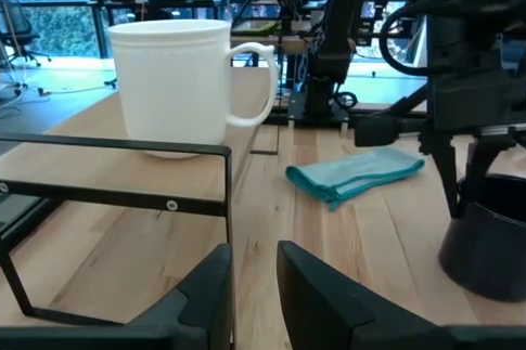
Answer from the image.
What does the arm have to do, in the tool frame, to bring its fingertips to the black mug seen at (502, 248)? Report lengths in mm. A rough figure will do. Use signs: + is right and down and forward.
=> 234, 90, 172
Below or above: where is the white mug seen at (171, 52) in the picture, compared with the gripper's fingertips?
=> above
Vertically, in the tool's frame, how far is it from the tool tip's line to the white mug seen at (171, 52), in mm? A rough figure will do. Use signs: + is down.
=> -65
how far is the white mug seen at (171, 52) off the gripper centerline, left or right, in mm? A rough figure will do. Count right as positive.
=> -42
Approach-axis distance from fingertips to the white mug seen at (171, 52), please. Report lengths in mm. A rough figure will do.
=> 144
